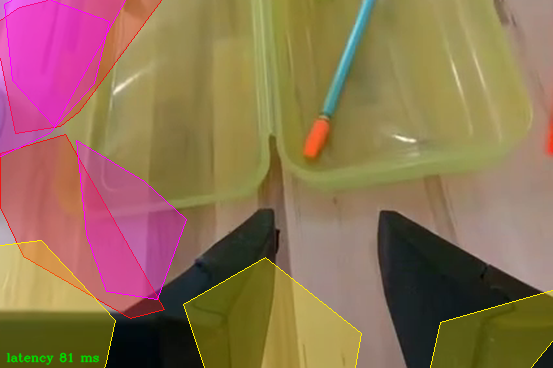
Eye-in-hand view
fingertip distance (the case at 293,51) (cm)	22
